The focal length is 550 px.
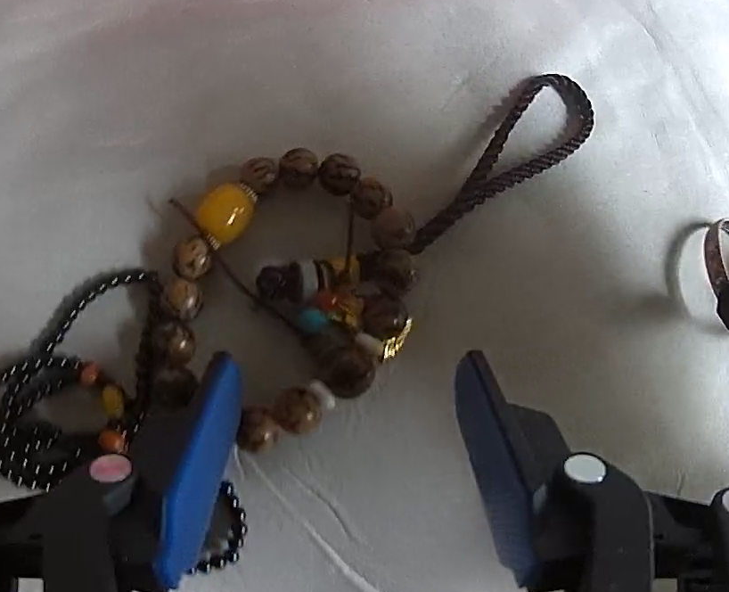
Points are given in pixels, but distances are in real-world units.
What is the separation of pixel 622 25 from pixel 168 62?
20.0cm

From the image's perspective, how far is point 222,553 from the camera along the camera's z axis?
0.397 feet

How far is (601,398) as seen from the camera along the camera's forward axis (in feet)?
0.509

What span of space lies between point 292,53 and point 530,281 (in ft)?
0.348

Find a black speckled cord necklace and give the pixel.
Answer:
(26, 423)

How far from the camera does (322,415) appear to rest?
0.136 m

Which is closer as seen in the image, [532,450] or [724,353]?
[532,450]

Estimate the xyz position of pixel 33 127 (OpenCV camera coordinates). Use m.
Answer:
(-0.101, -0.049, 0.140)

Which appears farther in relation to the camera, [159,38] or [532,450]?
[159,38]

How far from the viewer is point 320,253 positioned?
14.9 centimetres

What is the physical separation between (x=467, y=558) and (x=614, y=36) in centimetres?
21.7

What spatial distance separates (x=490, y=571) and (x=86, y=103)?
0.590 feet

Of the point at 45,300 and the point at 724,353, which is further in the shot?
the point at 724,353

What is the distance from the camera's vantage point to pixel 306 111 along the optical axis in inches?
6.34

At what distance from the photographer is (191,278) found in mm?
135

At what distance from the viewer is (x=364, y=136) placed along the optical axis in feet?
0.535

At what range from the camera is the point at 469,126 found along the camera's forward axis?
0.173m

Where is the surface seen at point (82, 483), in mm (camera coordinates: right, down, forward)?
(-40, 28, 69)

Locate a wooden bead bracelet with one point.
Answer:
(298, 168)
